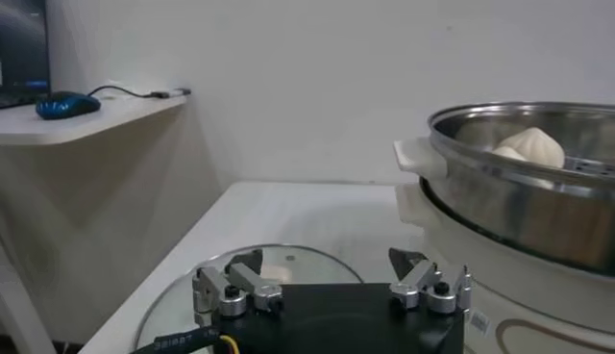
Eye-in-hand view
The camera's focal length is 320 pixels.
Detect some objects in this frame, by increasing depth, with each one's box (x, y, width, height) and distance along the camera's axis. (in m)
- metal steamer basket: [395, 102, 220, 174]; 0.221 m
- white electric steamer pot: [394, 103, 221, 251]; 0.238 m
- white steamed bun: [492, 146, 36, 16]; 0.369 m
- blue computer mouse: [36, 91, 65, 29]; 0.478 m
- black usb cable: [87, 85, 104, 14]; 0.677 m

